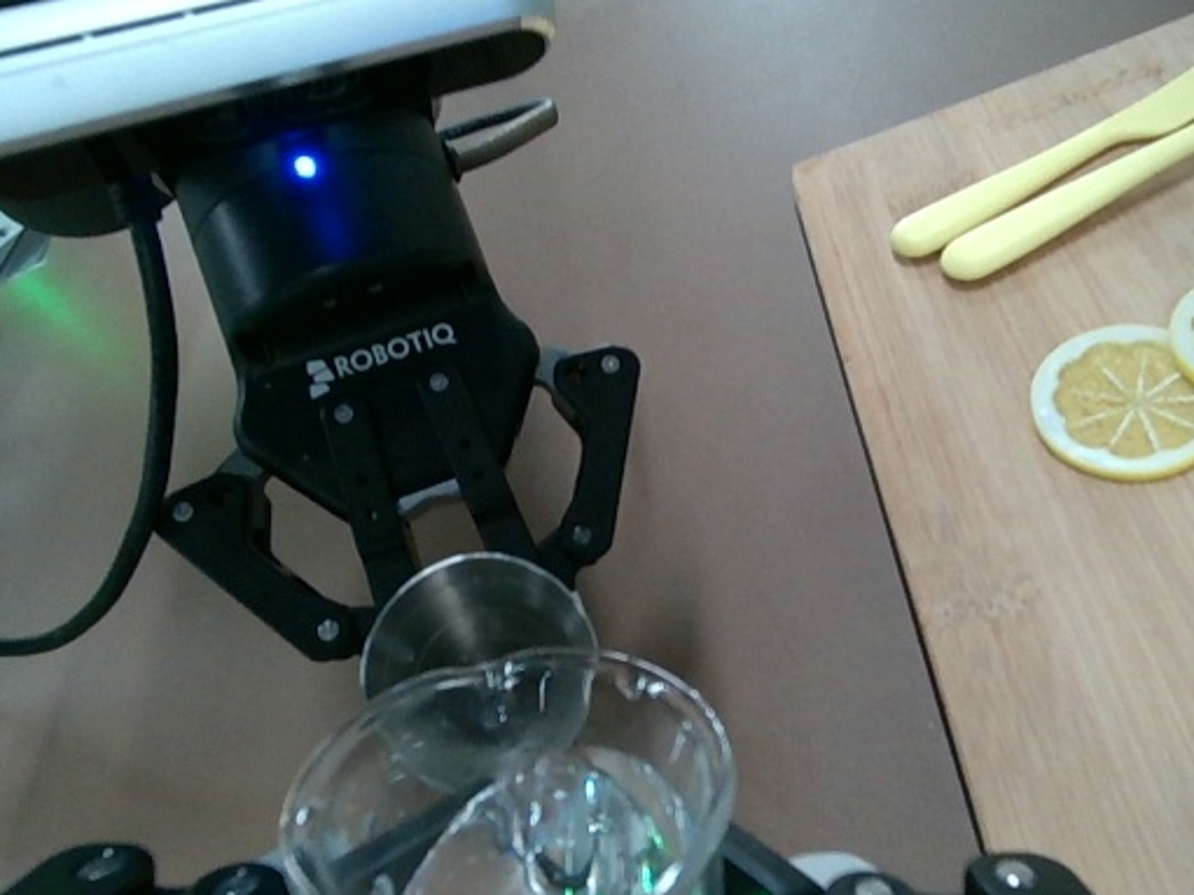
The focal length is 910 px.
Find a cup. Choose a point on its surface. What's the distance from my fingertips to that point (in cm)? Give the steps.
Where the fingertips would meet: at (584, 798), depth ≈ 16.4 cm
Cup: at (501, 840), depth ≈ 12.6 cm
Forward = object depth − fingertip depth = 12.6 − 16.4 = -3.8 cm
Right of the fingertips ≈ -0.9 cm
Down from the fingertips ≈ -0.8 cm
Distance = √(forward² + right² + down²) = √((-3.8)² + (-0.9)² + (-0.8)²) = 4.0 cm
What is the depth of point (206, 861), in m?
0.345
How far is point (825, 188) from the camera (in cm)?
39.7
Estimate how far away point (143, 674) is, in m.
0.419
